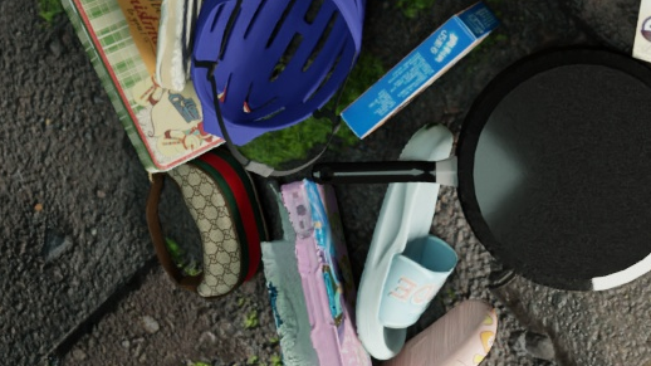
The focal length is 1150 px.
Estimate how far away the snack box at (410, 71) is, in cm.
107.7
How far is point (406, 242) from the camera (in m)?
1.08
